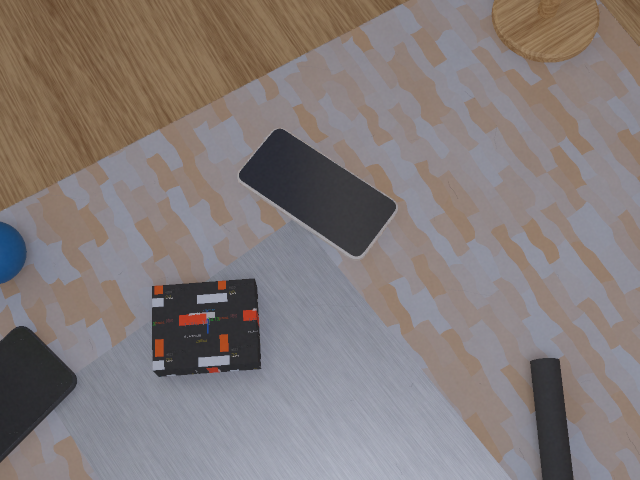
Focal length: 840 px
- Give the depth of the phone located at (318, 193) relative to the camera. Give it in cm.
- 77.9 cm.
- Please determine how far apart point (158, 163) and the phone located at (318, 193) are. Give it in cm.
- 15.7 cm.
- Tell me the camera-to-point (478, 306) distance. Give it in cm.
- 74.8 cm.
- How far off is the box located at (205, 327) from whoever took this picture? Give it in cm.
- 71.6 cm.
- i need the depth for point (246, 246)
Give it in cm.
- 77.1 cm.
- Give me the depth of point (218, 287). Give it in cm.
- 72.8 cm.
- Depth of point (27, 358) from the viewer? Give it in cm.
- 72.9 cm.
